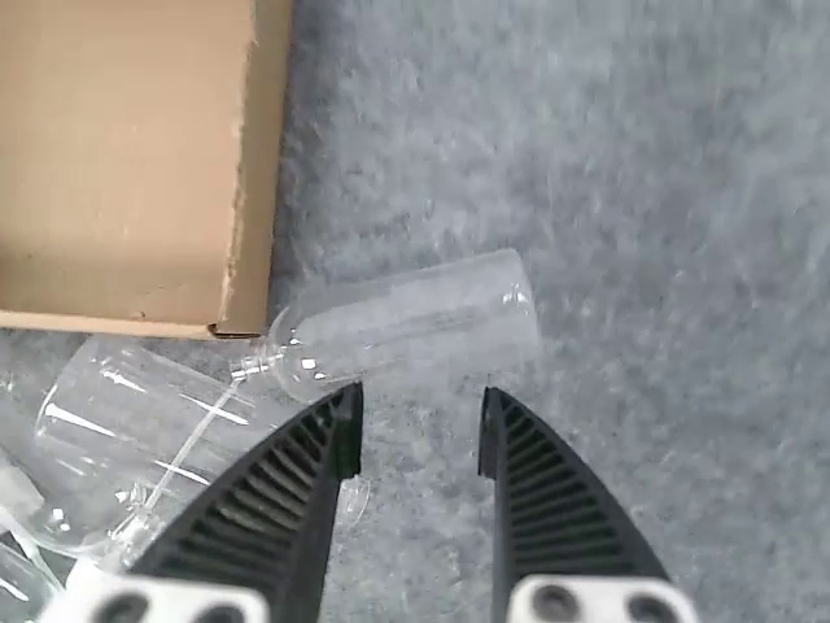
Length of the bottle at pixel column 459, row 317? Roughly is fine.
5 inches
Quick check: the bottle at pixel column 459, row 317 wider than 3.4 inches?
No
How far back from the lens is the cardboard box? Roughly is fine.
10 inches
